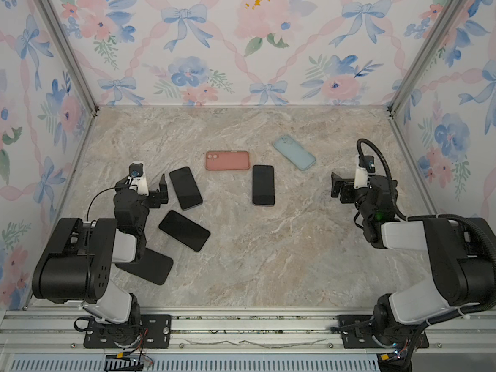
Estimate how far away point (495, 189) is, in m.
0.81
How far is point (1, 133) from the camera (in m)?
0.76
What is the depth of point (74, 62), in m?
1.08
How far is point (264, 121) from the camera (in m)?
1.20
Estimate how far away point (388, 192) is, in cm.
69.8
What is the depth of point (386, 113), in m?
1.25
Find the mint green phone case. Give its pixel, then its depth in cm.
(303, 159), 109.0 cm
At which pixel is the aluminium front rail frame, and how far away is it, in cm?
(277, 337), 76.1 cm
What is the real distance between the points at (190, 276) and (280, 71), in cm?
74.6
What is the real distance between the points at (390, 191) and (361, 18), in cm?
58.0
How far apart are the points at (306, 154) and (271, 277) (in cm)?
43.5
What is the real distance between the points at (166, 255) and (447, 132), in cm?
92.6
